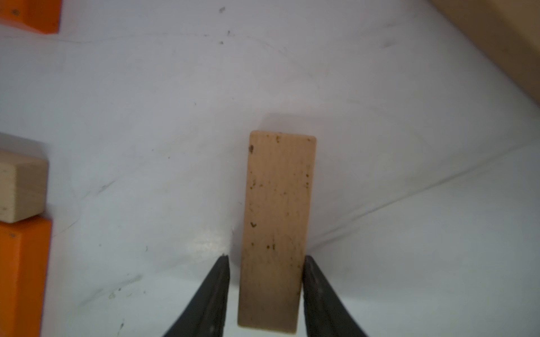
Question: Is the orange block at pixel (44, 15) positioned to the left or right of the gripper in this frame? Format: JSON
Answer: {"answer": "left"}

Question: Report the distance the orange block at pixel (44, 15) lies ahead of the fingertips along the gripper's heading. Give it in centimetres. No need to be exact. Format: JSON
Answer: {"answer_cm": 4}

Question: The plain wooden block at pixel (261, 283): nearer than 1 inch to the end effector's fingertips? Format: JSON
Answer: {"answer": true}

